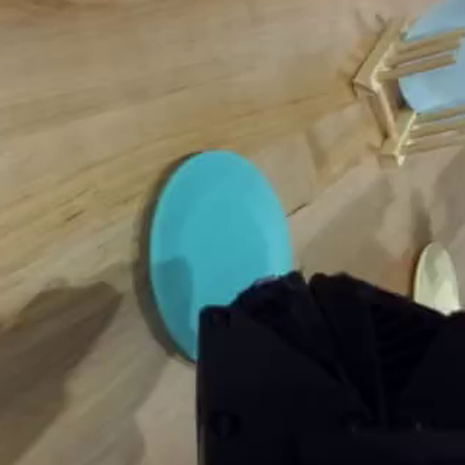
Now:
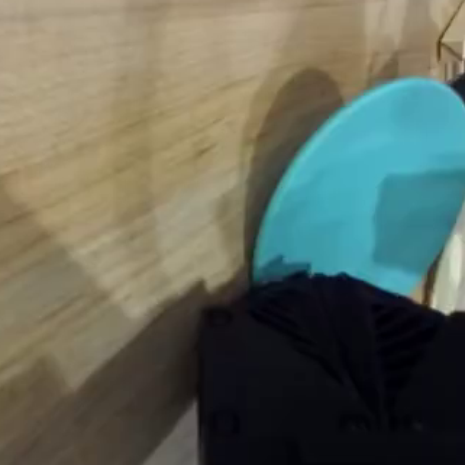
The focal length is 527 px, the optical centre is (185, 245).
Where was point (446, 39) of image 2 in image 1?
[358, 79]
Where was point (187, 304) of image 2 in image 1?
[80, 330]
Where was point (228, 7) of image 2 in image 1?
[76, 115]
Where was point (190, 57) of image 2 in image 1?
[45, 155]
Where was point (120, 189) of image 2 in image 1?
out of view
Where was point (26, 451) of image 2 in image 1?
out of view
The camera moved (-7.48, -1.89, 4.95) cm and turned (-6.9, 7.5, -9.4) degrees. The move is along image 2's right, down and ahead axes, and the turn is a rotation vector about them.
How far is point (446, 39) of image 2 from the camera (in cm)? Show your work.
Match in image 1: (358, 79)
Lens distortion: small
Corrected for the turn = (358, 79) rotated by (6.9, -7.5, 9.4) degrees = (320, 40)
Shift in x = 320 - 446 = -126 px
Pixels from centre = 320 - 185 = 135 px
Depth = (focal length * move right - pixels from centre * move ahead) / shift = (527 * (-7.48) - 135 * 4.95) / (-126) = (-3941.96 - 668.25) / (-126) = -4610.21 / (-126) = 36.6 cm
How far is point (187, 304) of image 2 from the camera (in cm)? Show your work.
Match in image 1: (80, 330)
Lens distortion: small
Corrected for the turn = (80, 330) rotated by (6.9, -7.5, 9.4) degrees = (0, 243)
Shift in x = 0 - 187 = -187 px
Pixels from centre = 0 - 185 = -185 px
Depth = (focal length * move right - pixels from centre * move ahead) / shift = (527 * (-7.48) - (-185) * 4.95) / (-187) = (-3941.96 - (-915.75)) / (-187) = -3026.21 / (-187) = 16.2 cm
